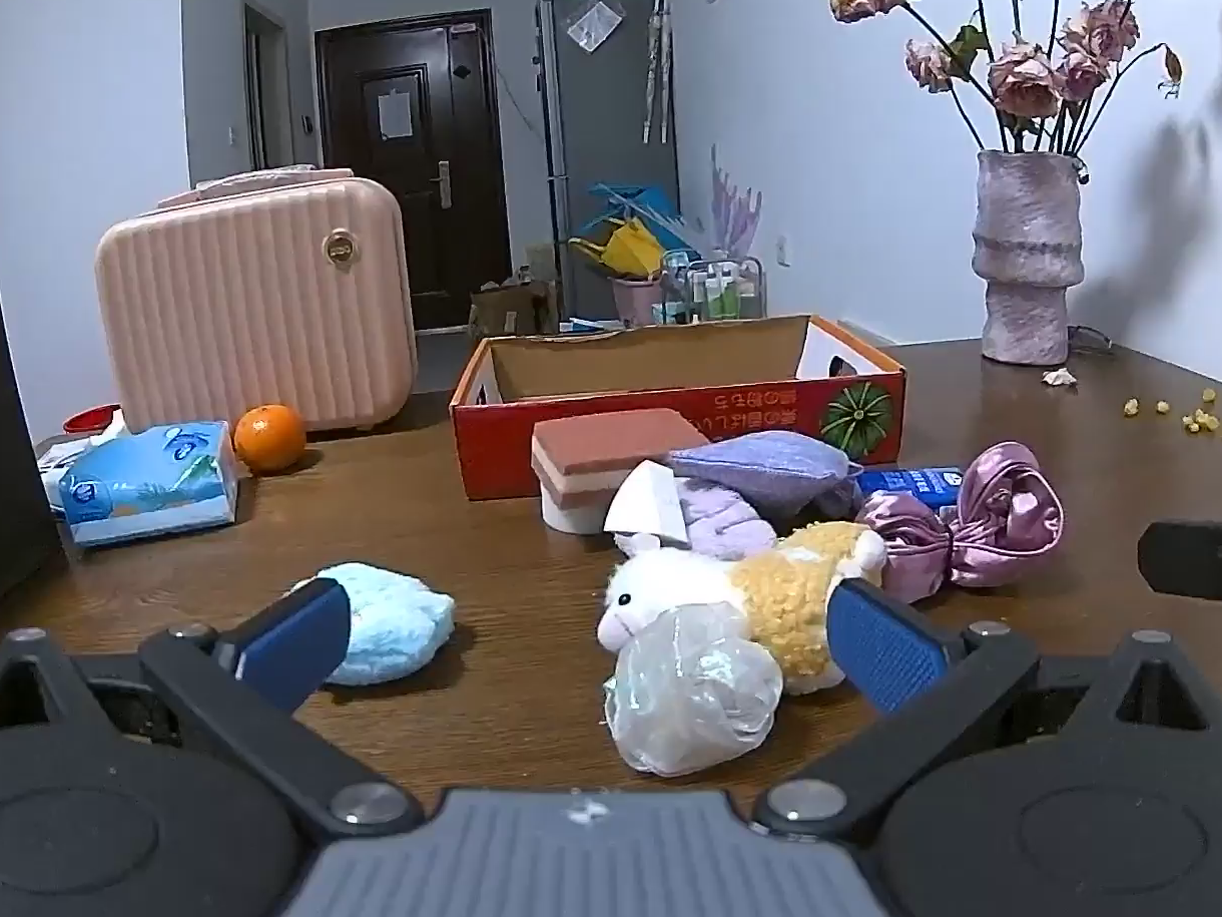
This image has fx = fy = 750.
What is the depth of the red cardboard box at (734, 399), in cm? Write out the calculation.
Actual size ≈ 32.2 cm
Endpoints: (452, 421), (905, 387)
Size in pixels = √((905 - 452)² + (421 - 387)²) = 454 px
Distance from the camera = focal length · actual size / size in pixels = 750 · 32.2 / 454 = 53.2 cm
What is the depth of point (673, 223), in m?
2.71
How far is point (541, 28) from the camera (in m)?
2.96
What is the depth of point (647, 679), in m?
0.26
